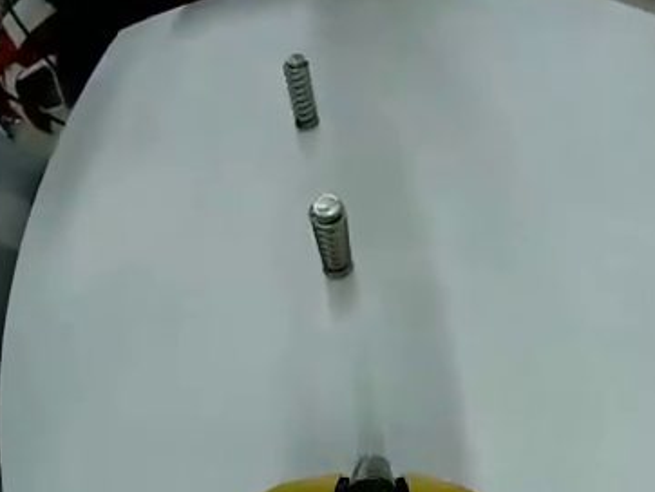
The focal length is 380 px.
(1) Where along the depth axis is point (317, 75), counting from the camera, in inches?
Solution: 11.7
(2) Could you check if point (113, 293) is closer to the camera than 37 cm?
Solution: Yes
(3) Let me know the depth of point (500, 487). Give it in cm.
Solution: 14.1
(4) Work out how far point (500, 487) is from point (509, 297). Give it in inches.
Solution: 4.0
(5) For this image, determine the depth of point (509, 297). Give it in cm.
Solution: 18.9
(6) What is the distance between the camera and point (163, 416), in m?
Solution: 0.177
